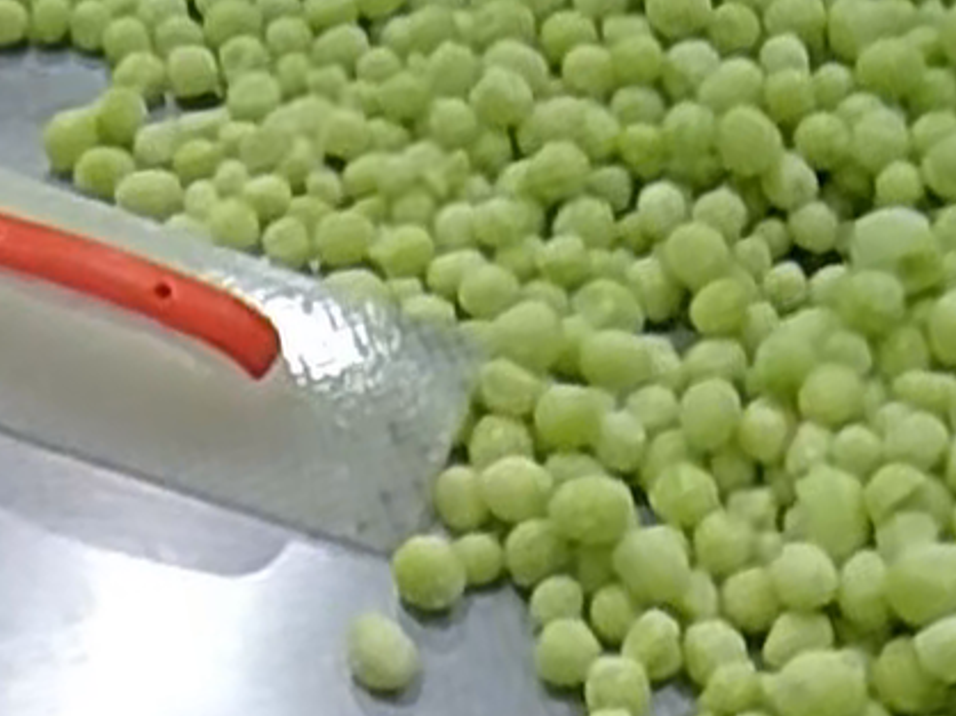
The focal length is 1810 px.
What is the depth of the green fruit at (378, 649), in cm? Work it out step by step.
Opposite edges: (382, 613), (382, 696)
True size: about 3.1 cm
Size in the image = 696 - 613 = 83 px
Distance = focal length * true size / size in the image = 1810 * 3.1 / 83 = 67.6 cm
